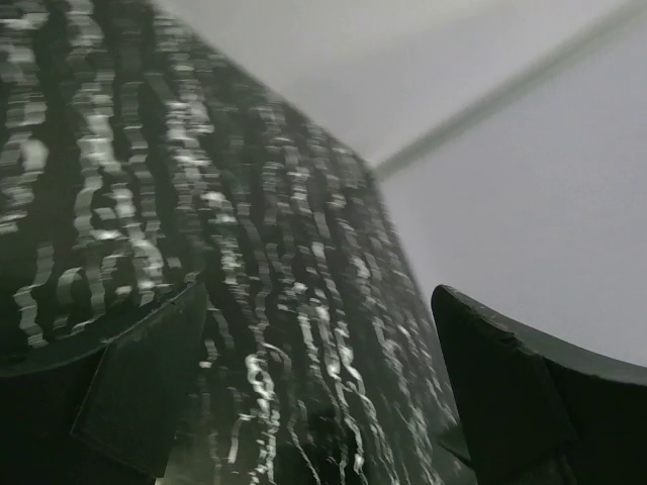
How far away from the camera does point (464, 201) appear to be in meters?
0.94

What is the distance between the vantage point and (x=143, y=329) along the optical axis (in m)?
0.10

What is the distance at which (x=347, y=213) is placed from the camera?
0.75 meters

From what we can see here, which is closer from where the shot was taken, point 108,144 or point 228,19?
point 108,144

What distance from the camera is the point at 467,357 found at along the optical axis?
0.12 m

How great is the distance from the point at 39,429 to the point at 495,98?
3.464 feet

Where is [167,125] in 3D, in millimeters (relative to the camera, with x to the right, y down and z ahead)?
(-177, -135, 440)

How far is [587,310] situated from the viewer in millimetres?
763

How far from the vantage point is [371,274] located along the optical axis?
0.71 meters

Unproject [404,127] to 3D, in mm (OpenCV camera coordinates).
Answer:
(195, -290, 963)

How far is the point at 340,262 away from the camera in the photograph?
62.9cm

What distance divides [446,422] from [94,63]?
2.329 ft

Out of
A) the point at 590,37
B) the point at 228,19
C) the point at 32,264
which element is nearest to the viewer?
the point at 32,264

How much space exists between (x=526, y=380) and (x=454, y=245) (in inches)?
34.85

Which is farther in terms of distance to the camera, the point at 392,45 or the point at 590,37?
the point at 590,37

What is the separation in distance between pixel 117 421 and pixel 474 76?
3.158 feet

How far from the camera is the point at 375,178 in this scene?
1054mm
